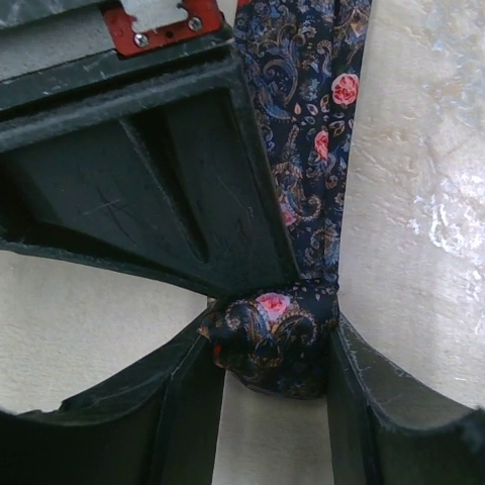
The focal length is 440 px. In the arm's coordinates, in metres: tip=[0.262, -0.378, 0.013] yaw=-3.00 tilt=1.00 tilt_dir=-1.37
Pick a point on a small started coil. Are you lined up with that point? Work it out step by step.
Small started coil: pixel (274, 342)
Going straight down, the gripper lands at: (275, 316)
Offset right in the image ≈ 0.002 m
Offset up in the image ≈ -0.007 m
Image right, in the arm's axes = (cos(yaw), sin(yaw)) = (cos(-3.00), sin(-3.00)) = (-0.990, -0.141)
Image up, in the arm's axes = (-sin(yaw), cos(yaw)) = (0.141, -0.990)
Move = offset right × image right + offset up × image up = 0.002 × (-0.990, -0.141) + (-0.007) × (0.141, -0.990) = (-0.003, 0.007) m
Target = tip + move = (0.262, -0.378) + (-0.003, 0.007) = (0.259, -0.371) m
Length of the move = √((-0.003)² + 0.007²) = 0.008 m
Lined up (within 0.02 m)? 0.008 < 0.02, so yes
